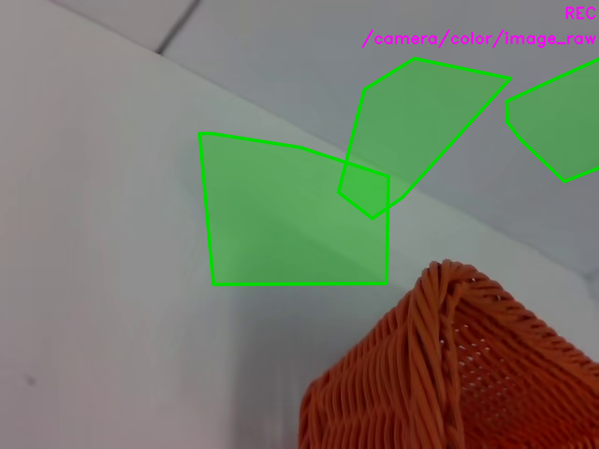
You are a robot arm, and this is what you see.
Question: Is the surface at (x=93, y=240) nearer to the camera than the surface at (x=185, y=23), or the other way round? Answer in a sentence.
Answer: Between the surface at (x=185, y=23) and the surface at (x=93, y=240), the one more in the foreground is the surface at (x=93, y=240).

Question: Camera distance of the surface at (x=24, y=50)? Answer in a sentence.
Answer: From the viewpoint of this photo, the surface at (x=24, y=50) is 30.4 cm away.

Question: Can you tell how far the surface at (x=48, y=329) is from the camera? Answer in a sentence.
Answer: The camera is separated from the surface at (x=48, y=329) by 23.7 cm.

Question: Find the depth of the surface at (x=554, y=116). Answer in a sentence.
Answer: Along the camera's viewing axis, the surface at (x=554, y=116) is 46.9 cm out.

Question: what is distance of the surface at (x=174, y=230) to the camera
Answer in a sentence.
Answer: Seen from the camera, the surface at (x=174, y=230) lies at a depth of 30.9 cm.

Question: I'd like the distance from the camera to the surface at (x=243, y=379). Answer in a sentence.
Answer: The distance from the camera to the surface at (x=243, y=379) comes out to 29.3 cm.

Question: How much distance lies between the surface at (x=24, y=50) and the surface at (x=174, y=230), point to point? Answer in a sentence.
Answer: The distance separating the surface at (x=24, y=50) and the surface at (x=174, y=230) is roughly 12.3 cm.

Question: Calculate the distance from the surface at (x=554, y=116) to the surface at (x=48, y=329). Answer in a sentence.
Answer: The actual distance between the surface at (x=554, y=116) and the surface at (x=48, y=329) is close to 41.2 cm.

